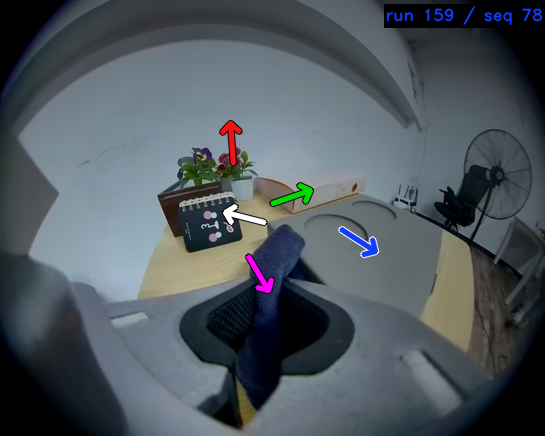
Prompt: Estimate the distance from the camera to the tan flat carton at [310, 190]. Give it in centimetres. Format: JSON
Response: {"result_cm": 28}

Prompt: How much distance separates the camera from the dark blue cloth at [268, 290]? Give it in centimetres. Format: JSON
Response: {"result_cm": 9}

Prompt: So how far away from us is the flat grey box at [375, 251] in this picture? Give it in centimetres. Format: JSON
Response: {"result_cm": 11}

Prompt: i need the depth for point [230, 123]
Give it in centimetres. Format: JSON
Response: {"result_cm": 36}

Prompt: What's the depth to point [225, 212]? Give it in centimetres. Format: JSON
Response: {"result_cm": 22}

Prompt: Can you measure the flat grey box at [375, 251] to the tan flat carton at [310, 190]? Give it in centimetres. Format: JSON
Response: {"result_cm": 19}

